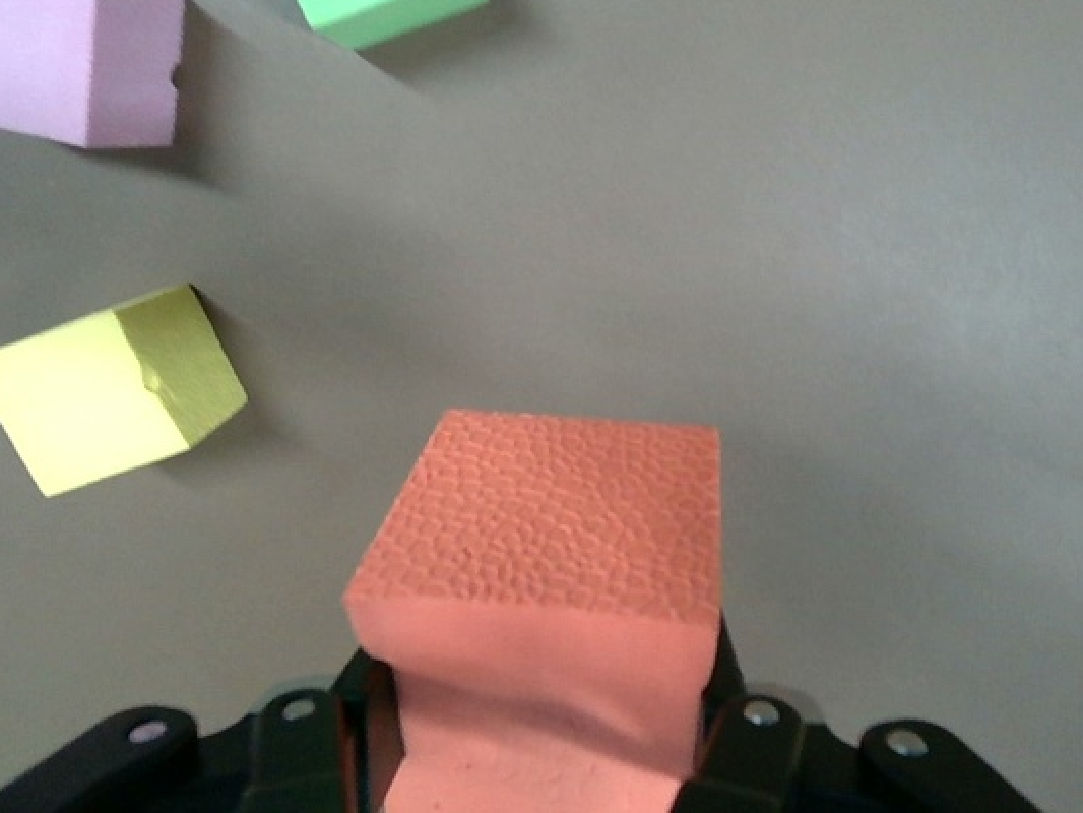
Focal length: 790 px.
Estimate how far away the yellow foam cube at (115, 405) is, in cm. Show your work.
Real size ≈ 6.0 cm
Opposite edges: (83, 318), (138, 467)
Size in pixels = √((138 − 83)² + (467 − 318)²) = 159 px
Depth = focal length × real size ÷ size in pixels = 790 × 6.0 ÷ 159 = 29.8 cm
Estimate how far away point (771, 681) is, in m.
0.410
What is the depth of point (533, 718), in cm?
12.2
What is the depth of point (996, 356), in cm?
36.4
